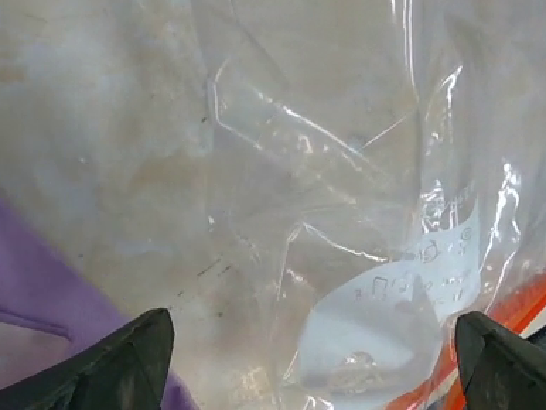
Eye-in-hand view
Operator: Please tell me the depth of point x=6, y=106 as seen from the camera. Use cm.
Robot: about 15.0 centimetres
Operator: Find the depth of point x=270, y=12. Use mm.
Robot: about 183 millimetres
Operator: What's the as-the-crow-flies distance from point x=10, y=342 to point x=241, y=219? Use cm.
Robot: about 8.2 centimetres
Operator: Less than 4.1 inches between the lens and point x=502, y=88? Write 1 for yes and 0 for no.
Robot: 0
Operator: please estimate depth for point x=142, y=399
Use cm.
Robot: about 12.4 centimetres
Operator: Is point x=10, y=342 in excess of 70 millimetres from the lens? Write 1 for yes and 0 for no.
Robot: 1
